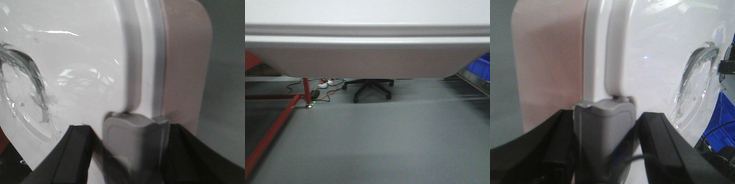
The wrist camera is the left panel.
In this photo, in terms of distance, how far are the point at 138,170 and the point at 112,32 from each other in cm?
6.4

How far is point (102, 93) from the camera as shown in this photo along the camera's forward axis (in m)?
0.097

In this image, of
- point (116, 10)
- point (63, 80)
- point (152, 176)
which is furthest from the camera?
point (63, 80)

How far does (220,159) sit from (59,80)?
95 millimetres

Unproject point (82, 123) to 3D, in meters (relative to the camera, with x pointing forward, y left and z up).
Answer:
(0.116, 0.024, -0.023)

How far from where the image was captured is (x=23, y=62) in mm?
145

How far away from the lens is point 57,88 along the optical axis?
12.3 cm

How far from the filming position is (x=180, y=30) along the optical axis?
81 millimetres

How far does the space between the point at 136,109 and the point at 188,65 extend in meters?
0.033

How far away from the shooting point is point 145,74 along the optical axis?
8.5 cm

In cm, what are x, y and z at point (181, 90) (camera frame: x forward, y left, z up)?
(9.6, -3.0, -0.2)

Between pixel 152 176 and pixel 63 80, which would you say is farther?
pixel 63 80

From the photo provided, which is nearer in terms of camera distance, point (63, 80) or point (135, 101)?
point (135, 101)

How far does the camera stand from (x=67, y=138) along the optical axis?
9.5 cm

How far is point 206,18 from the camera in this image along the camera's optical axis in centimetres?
9.1

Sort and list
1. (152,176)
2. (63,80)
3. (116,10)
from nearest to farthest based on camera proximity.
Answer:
(116,10), (152,176), (63,80)

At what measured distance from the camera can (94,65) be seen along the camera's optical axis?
0.095 meters

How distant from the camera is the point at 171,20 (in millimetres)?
79

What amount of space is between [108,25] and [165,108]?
48 mm

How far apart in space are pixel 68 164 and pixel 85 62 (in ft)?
0.159

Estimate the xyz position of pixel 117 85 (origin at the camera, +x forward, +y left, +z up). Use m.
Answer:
(0.088, 0.002, 0.000)

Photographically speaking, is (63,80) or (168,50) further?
(63,80)

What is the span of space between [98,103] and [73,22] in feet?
0.139
